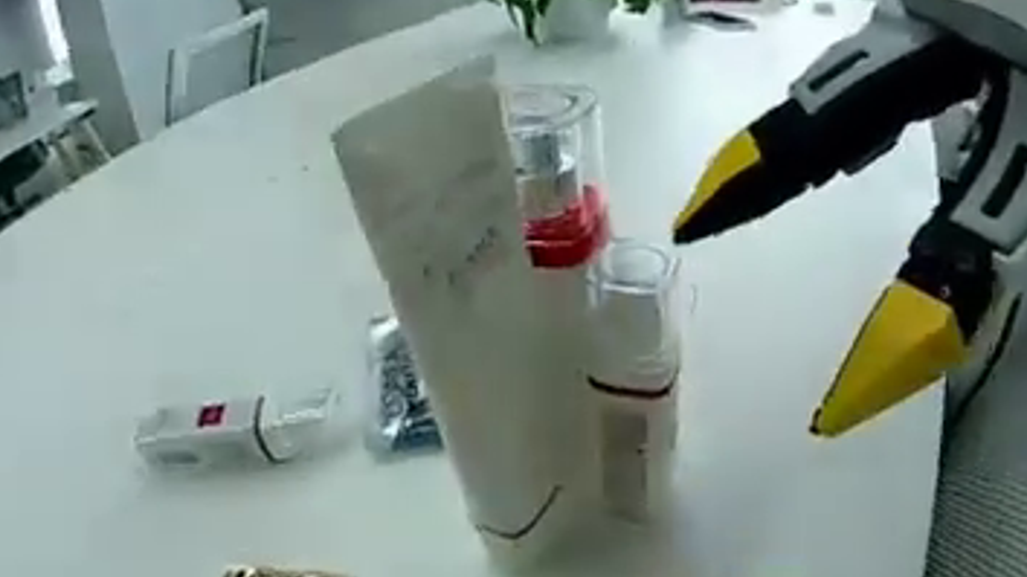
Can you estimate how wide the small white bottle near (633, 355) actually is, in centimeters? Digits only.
2.9

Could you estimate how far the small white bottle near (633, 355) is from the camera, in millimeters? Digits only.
190

